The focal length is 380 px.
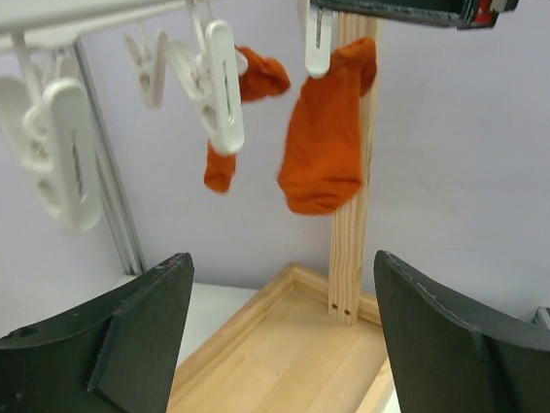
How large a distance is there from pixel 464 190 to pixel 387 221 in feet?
0.383

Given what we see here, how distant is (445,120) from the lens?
48.7 cm

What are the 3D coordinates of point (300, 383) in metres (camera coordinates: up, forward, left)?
(-0.239, 0.506, -0.035)

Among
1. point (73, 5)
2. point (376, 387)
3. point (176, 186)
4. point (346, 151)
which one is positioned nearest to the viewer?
point (73, 5)

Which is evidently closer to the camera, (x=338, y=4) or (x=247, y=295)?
(x=338, y=4)

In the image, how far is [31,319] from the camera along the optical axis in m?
0.537

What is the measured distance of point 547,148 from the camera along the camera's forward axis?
0.471 m

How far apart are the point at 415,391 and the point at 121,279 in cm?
72.2

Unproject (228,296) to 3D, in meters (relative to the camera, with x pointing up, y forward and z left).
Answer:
(-0.160, 0.670, 0.082)

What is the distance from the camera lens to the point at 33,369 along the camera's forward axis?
5.7 cm

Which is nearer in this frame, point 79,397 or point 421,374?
point 79,397

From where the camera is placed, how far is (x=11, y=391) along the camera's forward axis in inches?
2.14

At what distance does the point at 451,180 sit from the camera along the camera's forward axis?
1.721 feet

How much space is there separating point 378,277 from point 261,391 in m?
0.424

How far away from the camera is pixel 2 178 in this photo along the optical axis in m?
0.484

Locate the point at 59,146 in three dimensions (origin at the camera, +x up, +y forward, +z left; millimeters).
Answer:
(25, 158, 89)

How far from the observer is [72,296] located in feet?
2.011

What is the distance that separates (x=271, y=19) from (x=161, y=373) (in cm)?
46.2

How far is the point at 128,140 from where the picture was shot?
2.041 feet

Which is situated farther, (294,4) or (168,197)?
(168,197)

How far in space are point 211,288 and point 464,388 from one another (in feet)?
2.118

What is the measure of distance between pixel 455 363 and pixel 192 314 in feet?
1.985

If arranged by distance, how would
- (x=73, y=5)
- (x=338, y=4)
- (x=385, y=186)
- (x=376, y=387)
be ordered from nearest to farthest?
(x=73, y=5) < (x=338, y=4) < (x=376, y=387) < (x=385, y=186)
